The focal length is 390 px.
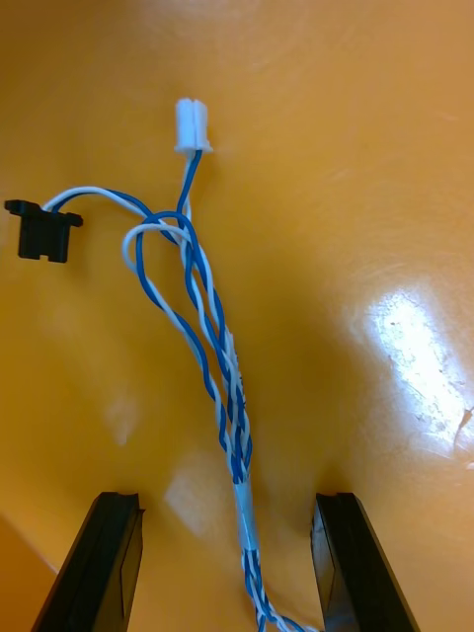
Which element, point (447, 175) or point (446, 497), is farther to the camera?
point (446, 497)

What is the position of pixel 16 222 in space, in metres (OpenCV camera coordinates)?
(-0.046, -0.020, 0.084)

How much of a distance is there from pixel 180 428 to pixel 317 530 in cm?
4.2

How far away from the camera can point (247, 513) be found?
10.3 cm

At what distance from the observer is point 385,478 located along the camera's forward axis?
100 millimetres

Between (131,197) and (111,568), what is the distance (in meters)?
0.075

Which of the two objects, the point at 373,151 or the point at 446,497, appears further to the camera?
the point at 446,497

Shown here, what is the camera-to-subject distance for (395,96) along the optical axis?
7.3cm

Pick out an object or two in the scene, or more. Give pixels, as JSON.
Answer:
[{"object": "twisted blue-white cable", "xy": [223, 375]}]

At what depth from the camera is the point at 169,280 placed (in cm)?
8.6

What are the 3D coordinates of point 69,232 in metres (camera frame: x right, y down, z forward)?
(-0.034, -0.018, 0.084)

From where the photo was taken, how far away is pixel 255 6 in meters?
0.070

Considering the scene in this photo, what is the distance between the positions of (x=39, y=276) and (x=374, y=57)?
0.081 m

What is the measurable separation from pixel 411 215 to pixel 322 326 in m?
0.030

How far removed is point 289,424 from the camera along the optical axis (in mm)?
96

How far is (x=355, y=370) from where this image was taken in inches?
3.59

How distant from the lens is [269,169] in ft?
0.257

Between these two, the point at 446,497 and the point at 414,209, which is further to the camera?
the point at 446,497
